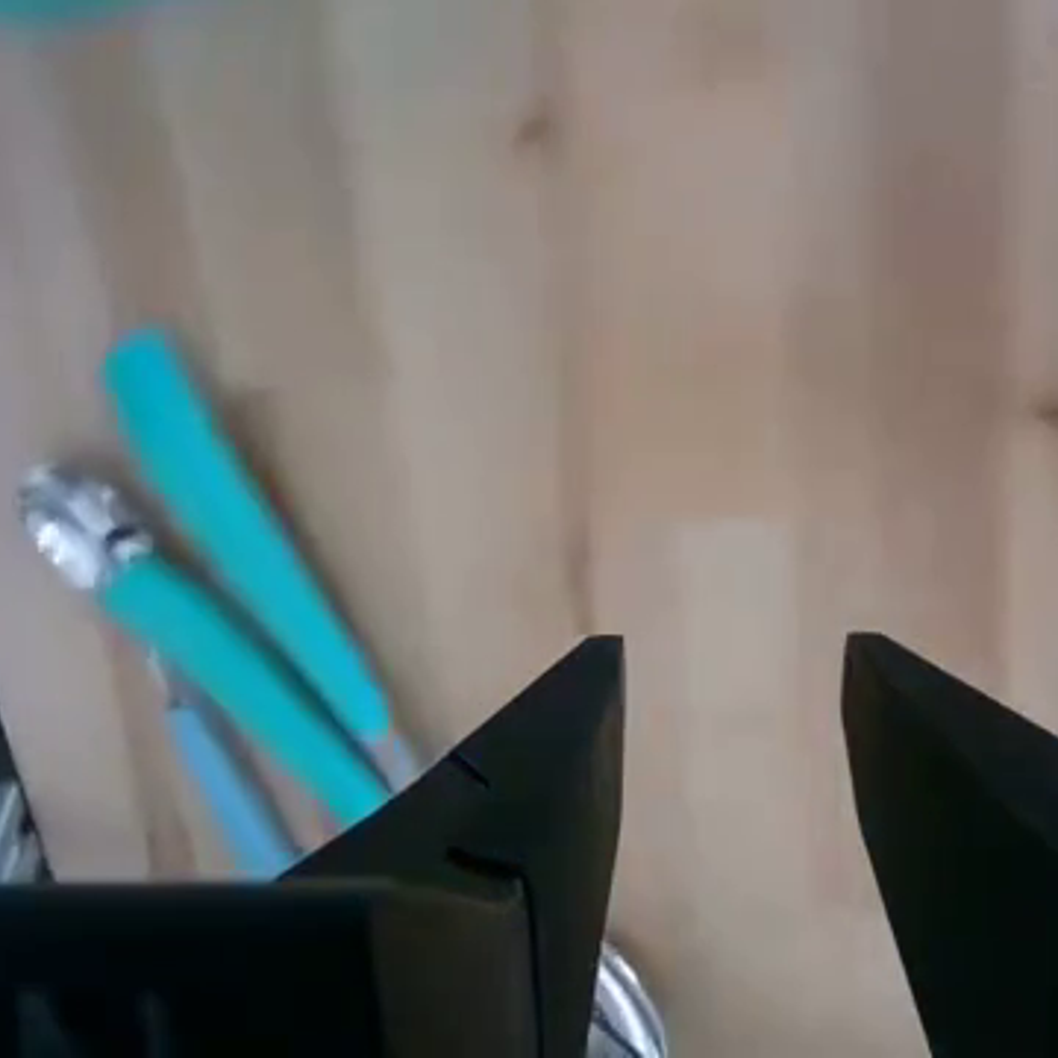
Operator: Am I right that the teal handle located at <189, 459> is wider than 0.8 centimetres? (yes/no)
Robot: Yes.
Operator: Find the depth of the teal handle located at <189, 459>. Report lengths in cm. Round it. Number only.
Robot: 22
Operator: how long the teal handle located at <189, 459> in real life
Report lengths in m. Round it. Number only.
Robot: 0.11
